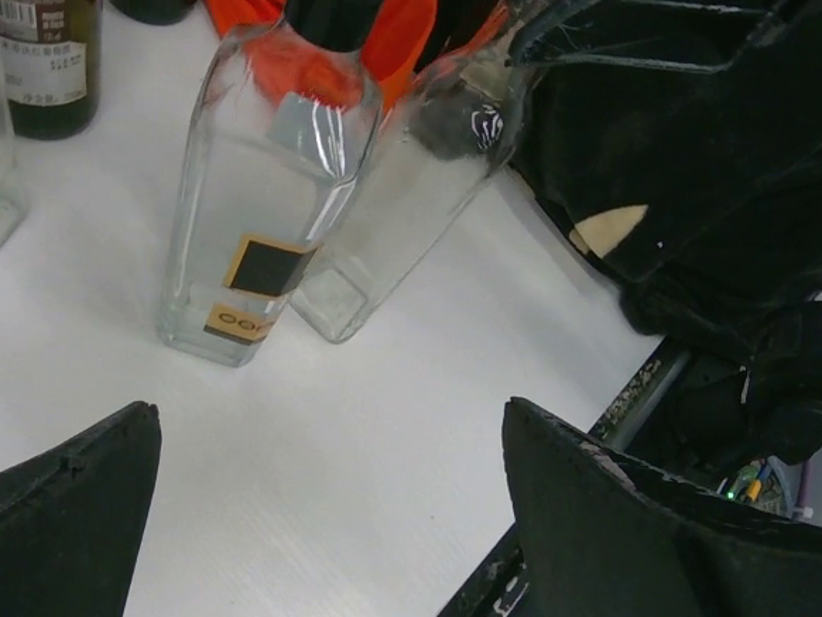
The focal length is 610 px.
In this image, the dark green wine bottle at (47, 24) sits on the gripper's left.
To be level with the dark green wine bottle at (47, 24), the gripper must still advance 253 millimetres.
